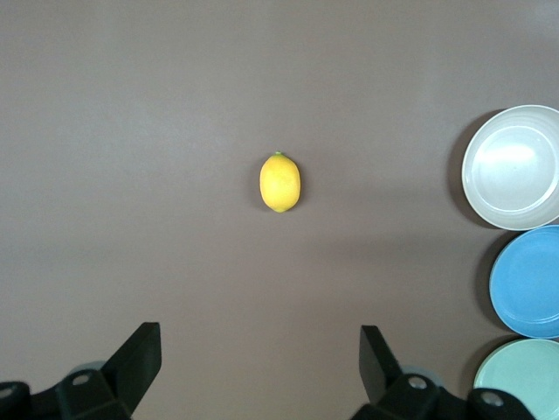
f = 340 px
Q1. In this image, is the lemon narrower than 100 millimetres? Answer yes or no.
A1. yes

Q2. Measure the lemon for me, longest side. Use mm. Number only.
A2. 94

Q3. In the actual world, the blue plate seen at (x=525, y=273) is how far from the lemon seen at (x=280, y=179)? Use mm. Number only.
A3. 453

